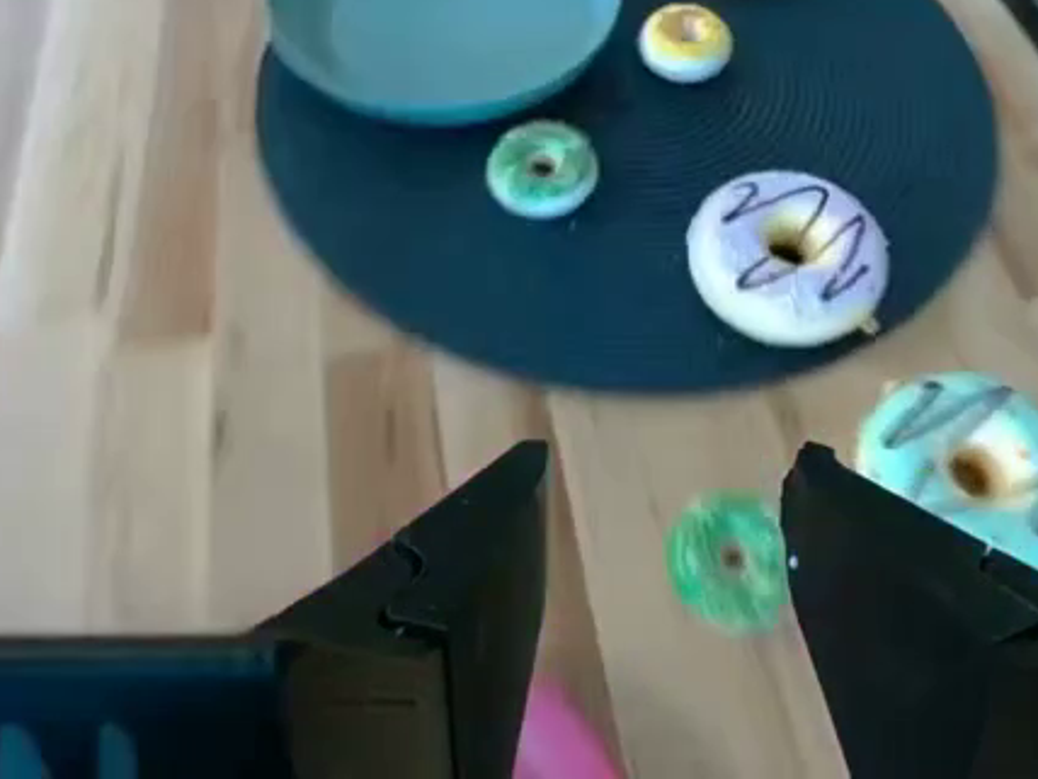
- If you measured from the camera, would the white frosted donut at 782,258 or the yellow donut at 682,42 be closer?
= white frosted donut
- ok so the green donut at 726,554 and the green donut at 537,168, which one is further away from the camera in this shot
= green donut at 537,168
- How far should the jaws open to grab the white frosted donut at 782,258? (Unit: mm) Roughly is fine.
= 83
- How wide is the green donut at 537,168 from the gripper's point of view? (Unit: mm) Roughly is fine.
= 52
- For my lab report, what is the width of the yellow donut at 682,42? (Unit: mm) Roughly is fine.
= 48
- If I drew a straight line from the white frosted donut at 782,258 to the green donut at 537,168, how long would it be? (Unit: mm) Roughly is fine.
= 123
